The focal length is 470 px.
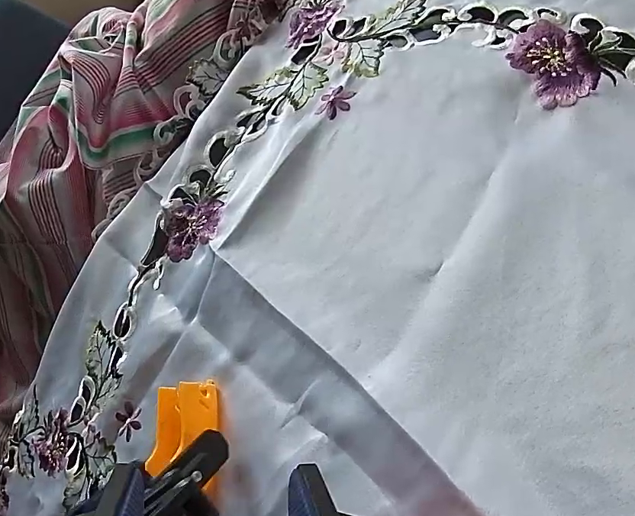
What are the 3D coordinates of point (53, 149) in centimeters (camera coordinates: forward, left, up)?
(50.3, 31.2, 14.7)

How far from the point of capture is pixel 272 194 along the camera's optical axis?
30.5 cm

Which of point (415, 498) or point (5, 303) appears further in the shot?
point (5, 303)

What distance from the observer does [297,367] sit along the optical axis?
0.232 metres

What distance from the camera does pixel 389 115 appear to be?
0.909 feet

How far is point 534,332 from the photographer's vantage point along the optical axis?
16.8 centimetres

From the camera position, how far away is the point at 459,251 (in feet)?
0.678

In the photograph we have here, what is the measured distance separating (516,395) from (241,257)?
7.37 inches

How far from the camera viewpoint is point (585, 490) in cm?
12.7

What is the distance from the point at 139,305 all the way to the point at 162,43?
0.279 meters

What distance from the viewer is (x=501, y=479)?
0.482ft

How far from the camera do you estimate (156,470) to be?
22.6 cm

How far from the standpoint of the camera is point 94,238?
46.6cm

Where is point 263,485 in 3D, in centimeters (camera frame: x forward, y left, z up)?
(20.8, 2.3, -11.0)

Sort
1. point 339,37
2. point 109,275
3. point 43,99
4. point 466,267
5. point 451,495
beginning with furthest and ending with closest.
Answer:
point 43,99, point 109,275, point 339,37, point 466,267, point 451,495

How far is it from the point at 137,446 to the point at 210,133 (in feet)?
0.842

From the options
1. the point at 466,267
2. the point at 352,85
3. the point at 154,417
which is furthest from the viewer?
the point at 352,85

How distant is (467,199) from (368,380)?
9.7 cm

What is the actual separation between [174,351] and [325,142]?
0.565 feet

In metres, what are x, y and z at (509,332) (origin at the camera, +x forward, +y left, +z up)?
(0.175, -0.077, -0.026)

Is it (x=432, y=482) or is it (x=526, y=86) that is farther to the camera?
(x=526, y=86)

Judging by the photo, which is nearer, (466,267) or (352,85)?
(466,267)

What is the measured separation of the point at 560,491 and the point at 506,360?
0.055 metres
